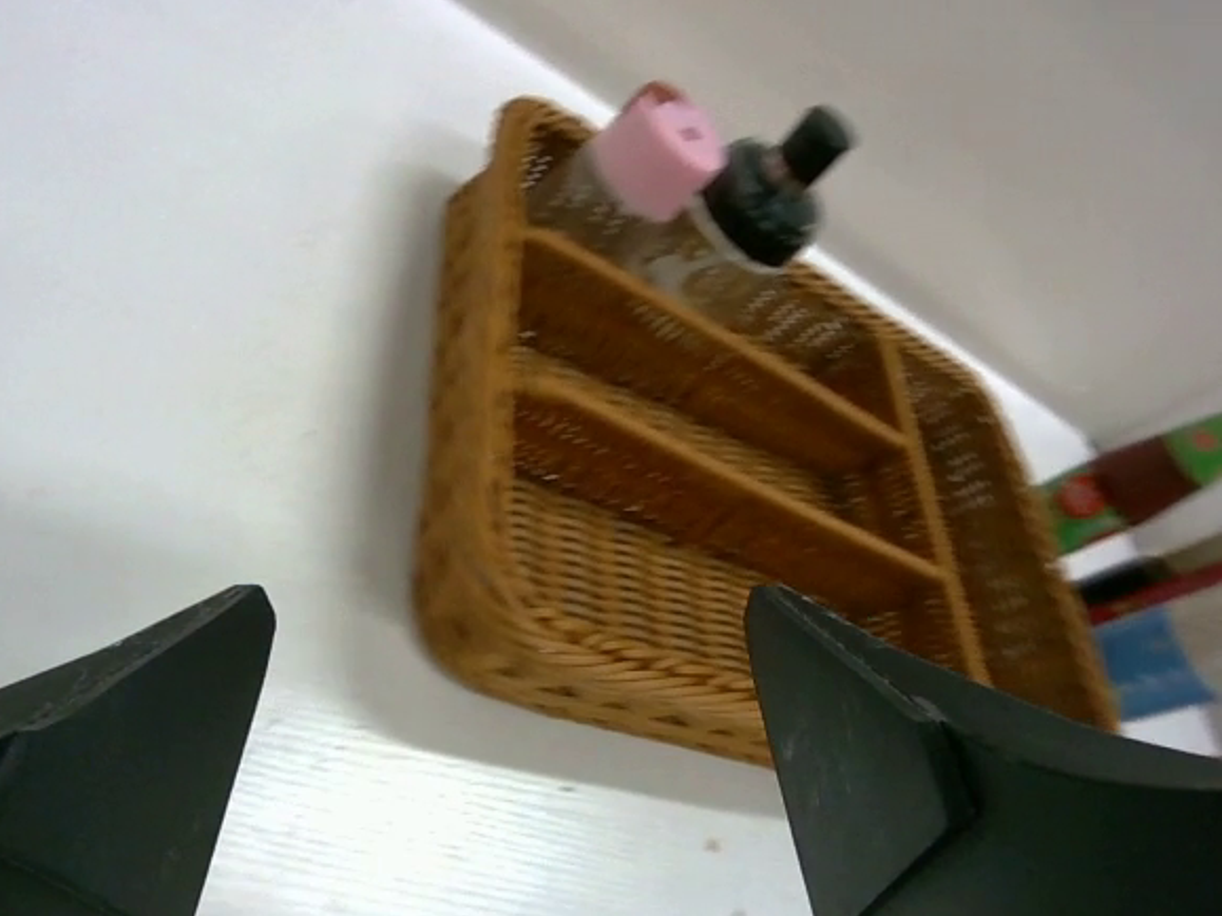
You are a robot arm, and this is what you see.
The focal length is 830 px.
**Please work out how wide the pink-capped jar at (657, 155) is. Measure in cm. Answer in JSON.**
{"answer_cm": 4.8}

**Length of the pink-capped jar at (657, 155) (longest side) (cm)? Answer in JSON.**
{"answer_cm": 7.6}

